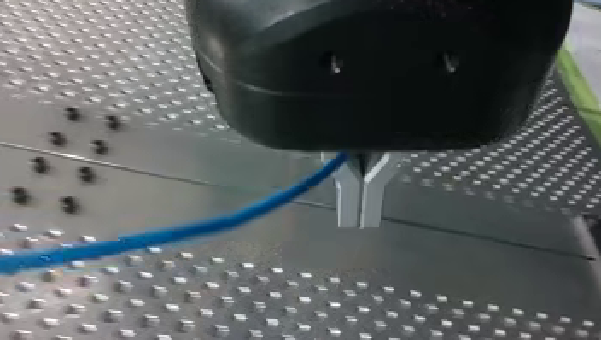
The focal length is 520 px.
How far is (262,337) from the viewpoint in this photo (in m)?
0.305

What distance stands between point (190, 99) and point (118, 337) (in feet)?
0.760

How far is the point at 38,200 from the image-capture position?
0.340m

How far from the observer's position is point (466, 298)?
36.7 cm

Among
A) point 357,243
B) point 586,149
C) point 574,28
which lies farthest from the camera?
point 574,28

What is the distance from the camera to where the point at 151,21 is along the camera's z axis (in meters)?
0.540

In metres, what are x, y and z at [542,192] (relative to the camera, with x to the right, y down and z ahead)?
(0.231, 0.021, 0.488)

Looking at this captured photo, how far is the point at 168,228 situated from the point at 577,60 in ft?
2.248

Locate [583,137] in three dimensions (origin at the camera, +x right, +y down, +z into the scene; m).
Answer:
(0.326, -0.037, 0.590)

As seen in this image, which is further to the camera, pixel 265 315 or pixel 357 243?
pixel 357 243

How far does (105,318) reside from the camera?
0.292m

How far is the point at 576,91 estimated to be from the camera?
0.679 m

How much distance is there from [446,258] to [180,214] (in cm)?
20.0

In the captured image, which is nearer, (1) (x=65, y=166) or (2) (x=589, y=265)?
(1) (x=65, y=166)

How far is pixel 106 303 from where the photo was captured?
0.298 metres

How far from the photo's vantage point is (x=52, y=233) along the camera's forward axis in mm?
326

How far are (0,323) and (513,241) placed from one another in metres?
0.366
